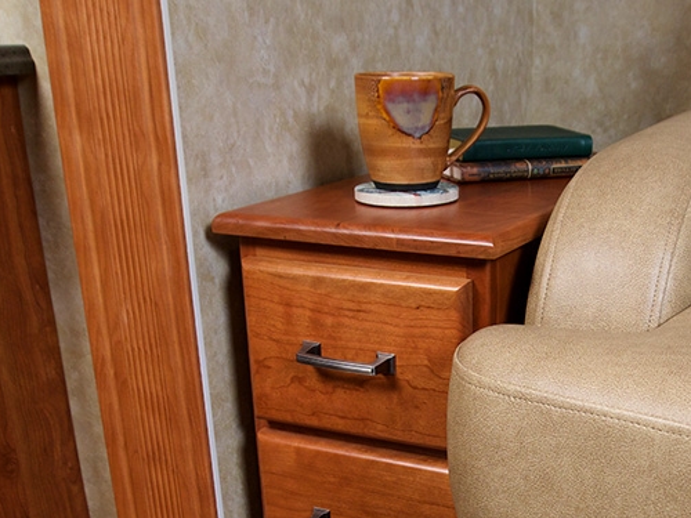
Figure out whether the chair armrest or the green book cover is nearer the camera.

The chair armrest, it seems.

How far is the ceramic coffee mug at (411, 126) located from the wooden nightstand at (369, 433)? Report lengths in m.

Roughly 0.29 meters.

What's the end-to-end length of the round coaster? Report lengths in m.

I make the round coaster about 0.10 meters.

0.2 meters of clearance, enough for the ceramic coffee mug? Return a boolean.

True

How far is the wooden nightstand from where the picture was taken? Report lengths in m.

I'd estimate 1.32 meters.

